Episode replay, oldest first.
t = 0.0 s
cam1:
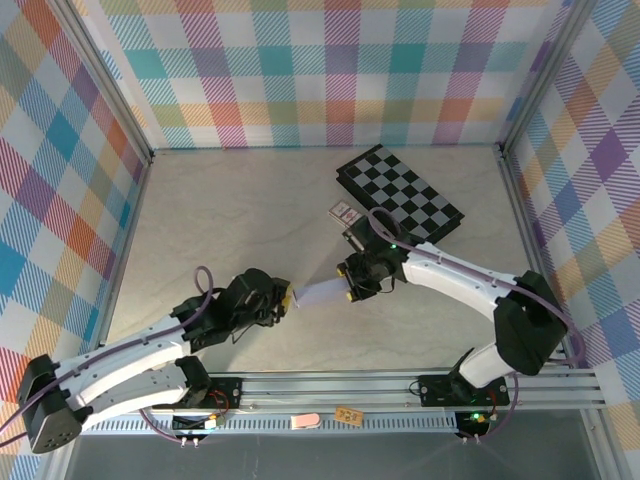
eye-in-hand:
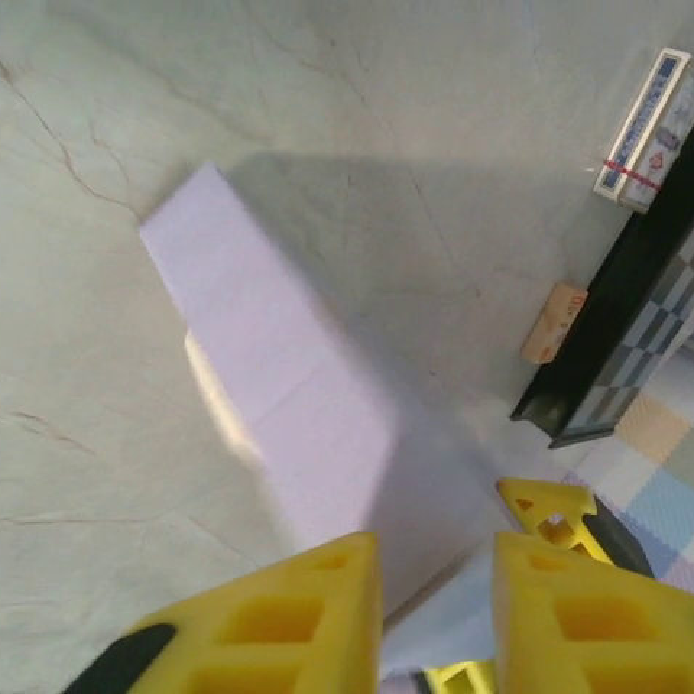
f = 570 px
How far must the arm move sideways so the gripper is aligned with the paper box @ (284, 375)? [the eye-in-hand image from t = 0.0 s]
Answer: left by 34 mm
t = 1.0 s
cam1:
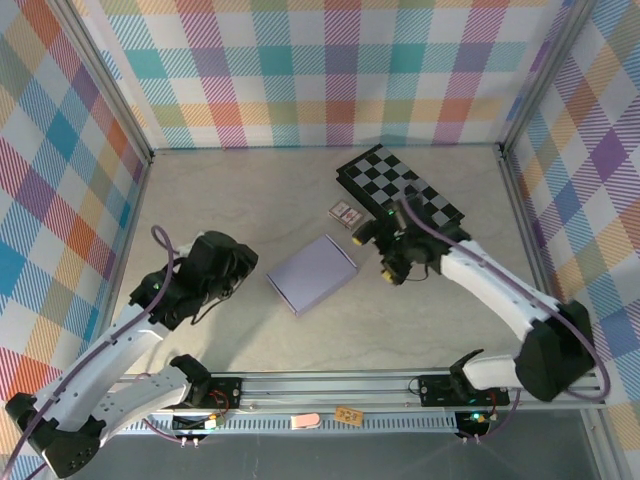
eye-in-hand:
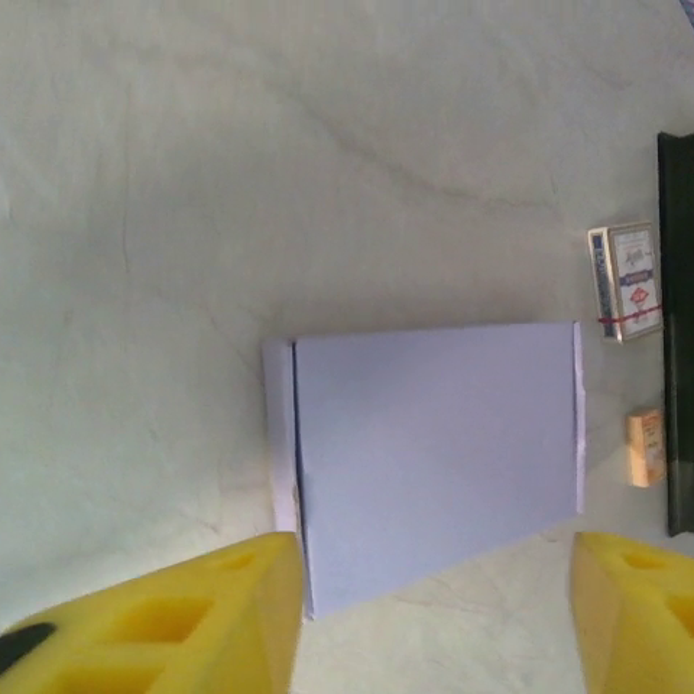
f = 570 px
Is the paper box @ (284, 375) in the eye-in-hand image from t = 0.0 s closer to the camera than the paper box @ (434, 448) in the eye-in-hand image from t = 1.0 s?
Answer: yes
